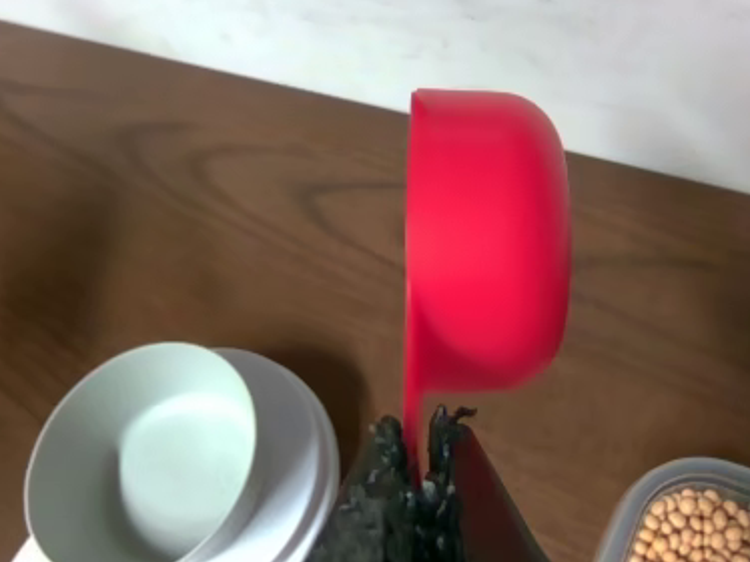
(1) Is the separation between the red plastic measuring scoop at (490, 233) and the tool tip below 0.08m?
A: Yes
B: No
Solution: A
